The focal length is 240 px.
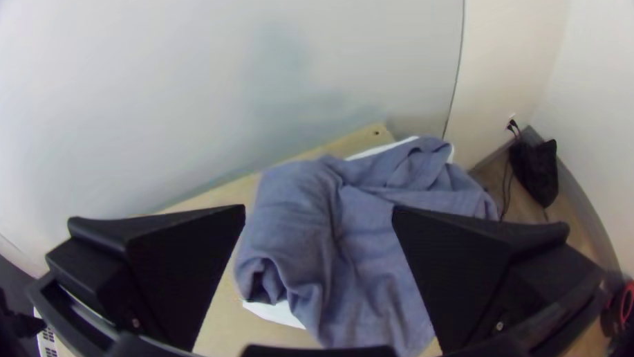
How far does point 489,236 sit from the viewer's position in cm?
4.8

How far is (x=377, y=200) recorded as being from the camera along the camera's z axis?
243mm

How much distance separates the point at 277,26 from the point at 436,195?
0.299m

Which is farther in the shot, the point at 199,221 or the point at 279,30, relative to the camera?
the point at 279,30

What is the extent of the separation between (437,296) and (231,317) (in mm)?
307

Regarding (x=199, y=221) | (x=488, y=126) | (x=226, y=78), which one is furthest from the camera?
(x=488, y=126)

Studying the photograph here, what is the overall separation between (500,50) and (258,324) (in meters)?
0.848

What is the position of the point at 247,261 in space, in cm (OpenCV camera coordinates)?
(-6.3, 7.8, 20.4)

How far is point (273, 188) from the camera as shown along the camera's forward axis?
0.246m

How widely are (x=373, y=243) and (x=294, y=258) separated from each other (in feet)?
0.258

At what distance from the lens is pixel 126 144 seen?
0.322m

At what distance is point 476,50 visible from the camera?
0.434 m

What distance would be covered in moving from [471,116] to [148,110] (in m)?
0.874

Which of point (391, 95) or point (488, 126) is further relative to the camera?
point (488, 126)

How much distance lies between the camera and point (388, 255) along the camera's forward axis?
21.5cm

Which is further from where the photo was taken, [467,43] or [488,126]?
[488,126]

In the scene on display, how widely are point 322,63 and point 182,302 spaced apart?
1.232 ft

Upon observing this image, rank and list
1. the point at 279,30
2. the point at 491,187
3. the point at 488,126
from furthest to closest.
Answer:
the point at 491,187, the point at 488,126, the point at 279,30

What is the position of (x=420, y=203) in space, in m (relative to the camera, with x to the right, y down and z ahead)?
(0.107, 0.027, 0.230)

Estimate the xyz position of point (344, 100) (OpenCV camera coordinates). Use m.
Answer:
(0.053, -0.147, 0.431)

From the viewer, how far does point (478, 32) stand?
388 millimetres

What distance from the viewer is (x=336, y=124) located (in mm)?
472

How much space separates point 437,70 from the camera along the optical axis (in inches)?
17.66
